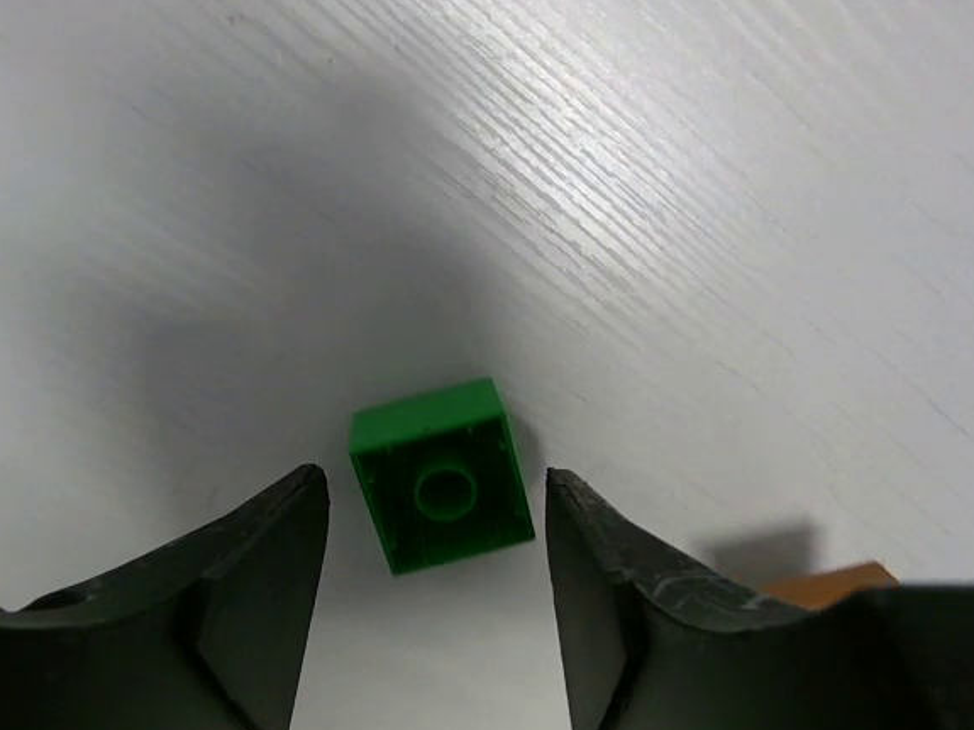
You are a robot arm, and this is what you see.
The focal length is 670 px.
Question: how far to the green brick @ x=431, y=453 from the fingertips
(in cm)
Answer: 1.3

